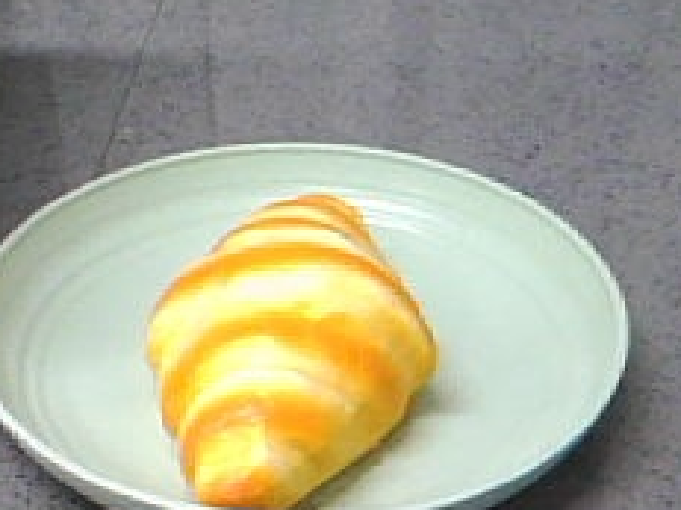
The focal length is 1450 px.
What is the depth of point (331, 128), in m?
0.585
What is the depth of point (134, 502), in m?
0.366
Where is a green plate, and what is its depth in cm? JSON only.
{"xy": [529, 281], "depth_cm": 46.0}
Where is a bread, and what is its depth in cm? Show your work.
Pixel: (290, 352)
Edges: (169, 435), (398, 278)
Apparent size = sqrt((398 - 169)^2 + (435 - 278)^2) = 278 px
Actual size ≈ 7.7 cm
Depth = focal length * actual size / apparent size = 1450 * 7.7 / 278 = 40.2 cm
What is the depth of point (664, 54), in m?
0.628
